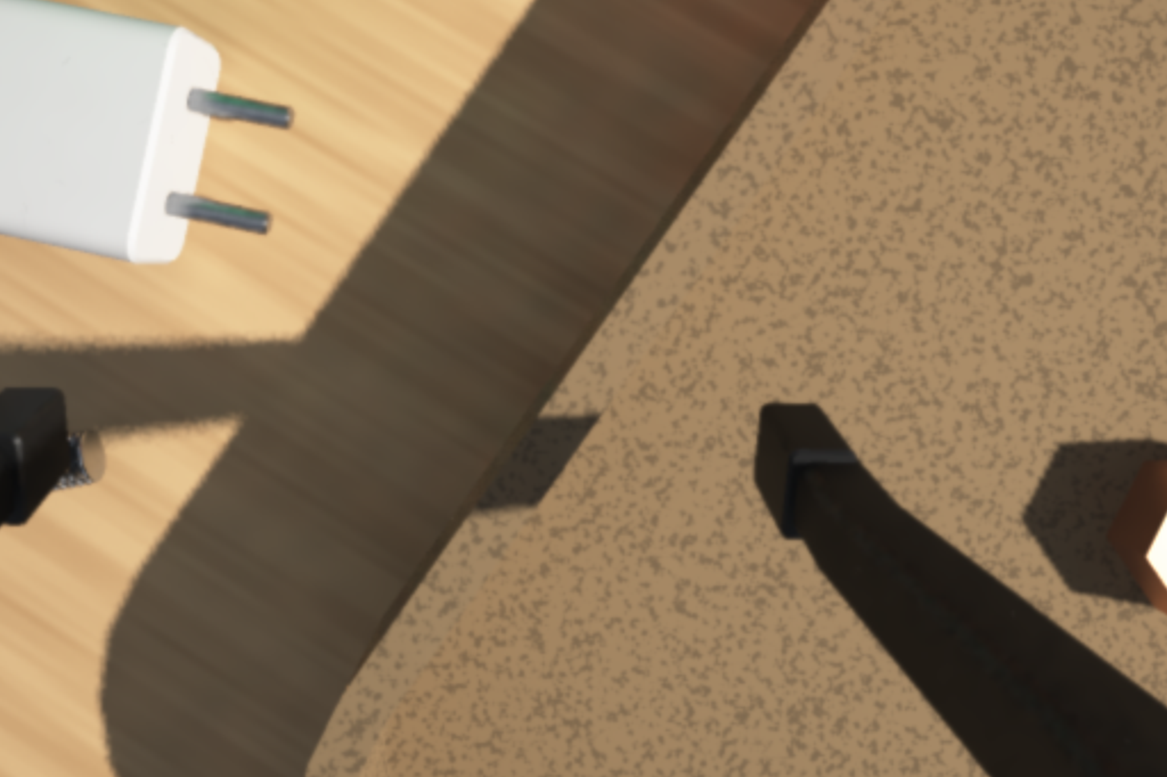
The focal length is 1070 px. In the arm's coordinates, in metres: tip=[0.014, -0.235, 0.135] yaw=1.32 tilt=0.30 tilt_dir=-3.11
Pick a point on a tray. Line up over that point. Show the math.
Tray: pixel (892, 295)
Spot straight below the gripper: (446, 399)
Gap right in the picture ≈ 0.080 m
Gap up in the picture ≈ 0.022 m
Picture right, in the arm's axes = (cos(yaw), sin(yaw)) = (cos(1.32), sin(1.32)) = (0.248, 0.969)
Picture up, in the arm's axes = (-sin(yaw), cos(yaw)) = (-0.969, 0.248)
Move = gap right × picture right + gap up × picture up = 0.080 × (0.248, 0.969) + 0.022 × (-0.969, 0.248) = (-0.001, 0.083) m
New position = tip + move = (0.014, -0.235) + (-0.001, 0.083) = (0.013, -0.152) m
Length of the move = √((-0.001)² + 0.083²) = 0.083 m
Lined up to begin with (within 0.02 m)? 0.083 ≥ 0.02, so no
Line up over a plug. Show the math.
Plug: pixel (53, 124)
Spot straight below the gripper: (446, 399)
Gap right in the picture ≈ -0.065 m
Gap up in the picture ≈ 0.047 m
Picture right, in the arm's axes = (cos(yaw), sin(yaw)) = (cos(1.32), sin(1.32)) = (0.248, 0.969)
Picture up, in the arm's axes = (-sin(yaw), cos(yaw)) = (-0.969, 0.248)
Move = gap right × picture right + gap up × picture up = -0.065 × (0.248, 0.969) + 0.047 × (-0.969, 0.248) = (-0.062, -0.051) m
New position = tip + move = (0.014, -0.235) + (-0.062, -0.051) = (-0.048, -0.286) m
Length of the move = √((-0.062)² + (-0.051)²) = 0.080 m
Lined up to begin with (within 0.02 m)? 0.080 ≥ 0.02, so no
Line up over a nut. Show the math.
Nut: pixel (1163, 538)
Spot straight below the gripper: (446, 399)
Gap right in the picture ≈ 0.120 m
Gap up in the picture ≈ -0.017 m
Picture right, in the arm's axes = (cos(yaw), sin(yaw)) = (cos(1.32), sin(1.32)) = (0.248, 0.969)
Picture up, in the arm's axes = (-sin(yaw), cos(yaw)) = (-0.969, 0.248)
Move = gap right × picture right + gap up × picture up = 0.120 × (0.248, 0.969) + (-0.017) × (-0.969, 0.248) = (0.046, 0.112) m
New position = tip + move = (0.014, -0.235) + (0.046, 0.112) = (0.060, -0.123) m
Length of the move = √(0.046² + 0.112²) = 0.121 m
Lined up to begin with (within 0.02 m)? 0.121 ≥ 0.02, so no
